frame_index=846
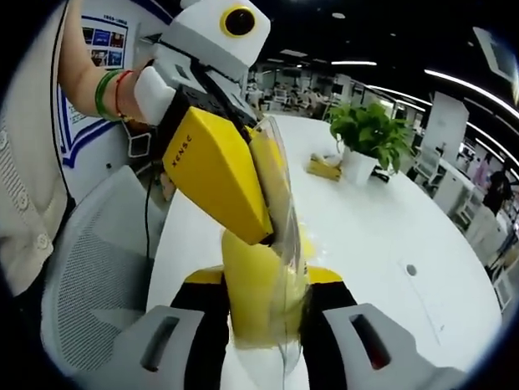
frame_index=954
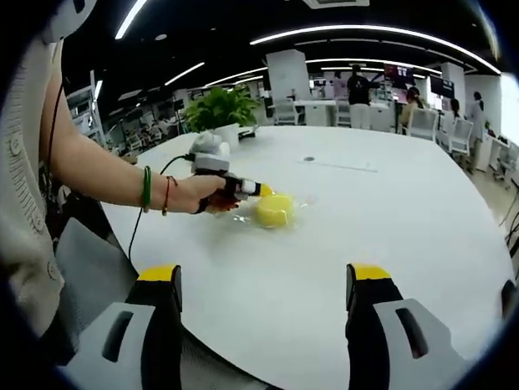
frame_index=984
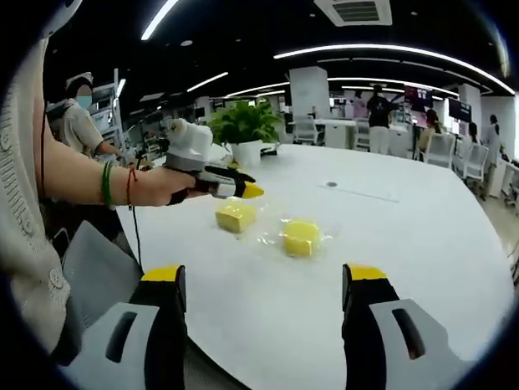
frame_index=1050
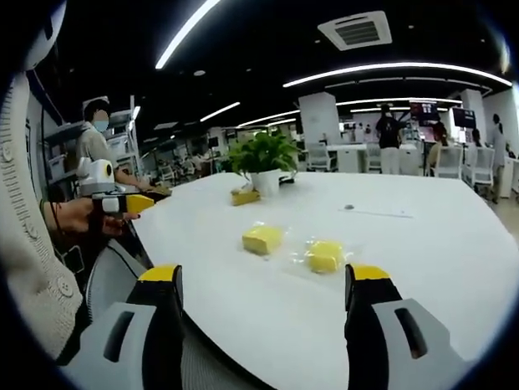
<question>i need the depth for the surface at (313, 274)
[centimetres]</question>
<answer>33.0 cm.</answer>
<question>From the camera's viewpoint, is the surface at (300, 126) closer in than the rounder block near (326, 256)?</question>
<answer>No</answer>
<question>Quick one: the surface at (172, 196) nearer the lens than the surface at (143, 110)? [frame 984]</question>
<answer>Yes</answer>
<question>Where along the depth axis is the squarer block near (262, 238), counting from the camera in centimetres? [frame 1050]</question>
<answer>It's roughly 43.2 cm from the lens.</answer>
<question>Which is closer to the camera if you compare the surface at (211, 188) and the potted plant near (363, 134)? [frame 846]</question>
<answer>Should be the surface at (211, 188).</answer>
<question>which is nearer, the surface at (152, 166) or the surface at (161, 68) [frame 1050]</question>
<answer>the surface at (161, 68)</answer>
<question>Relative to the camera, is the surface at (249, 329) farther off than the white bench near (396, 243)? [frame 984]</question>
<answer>No</answer>
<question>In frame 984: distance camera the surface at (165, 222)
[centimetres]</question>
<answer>The depth is 49.3 cm.</answer>
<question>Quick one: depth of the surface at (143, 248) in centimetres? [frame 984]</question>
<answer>It's 38.3 cm away.</answer>
